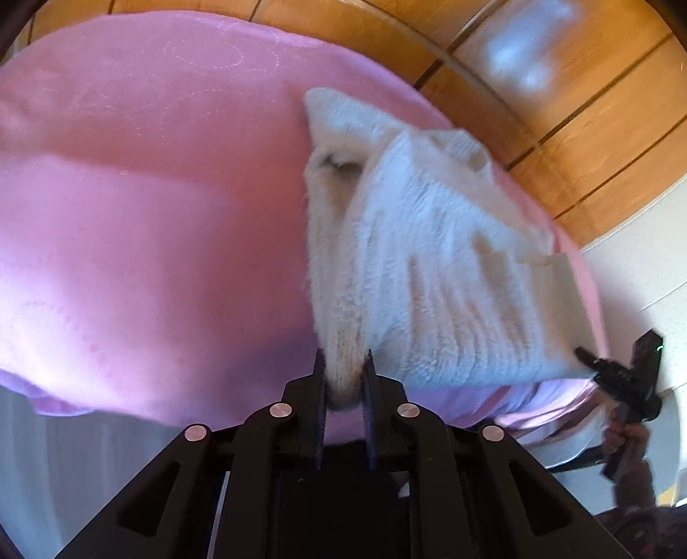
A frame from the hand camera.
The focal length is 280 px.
Camera distance of point (288, 319)? Measure in cm. Number only. Answer: 14.6
If I'm looking through this camera, how far away is the small cream knitted sweater near (416, 242)? Measure in cm. Number only. Answer: 19.3
Guess how far the pink bedsheet near (143, 214) is from the lens. Measure in cm. Number only. Answer: 12.5
Which one's further back, point (311, 306) or point (471, 272)? Answer: point (471, 272)
